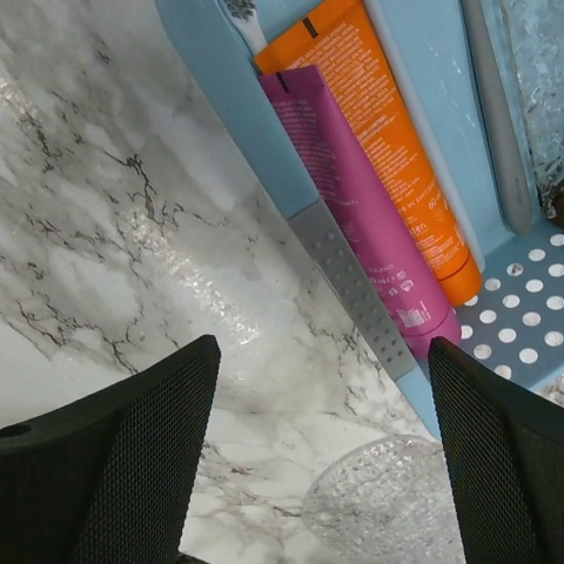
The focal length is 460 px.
forward gap from fingertips along the approach axis to the toothbrush near (x=243, y=26) (cm): 9.3
forward gap from fingertips along the approach axis to the pink tube (cm): 5.2
lateral correction for the toothbrush near (x=243, y=26): left
lateral gap from the gripper to the pink tube (cm; count right as positive): 1.0
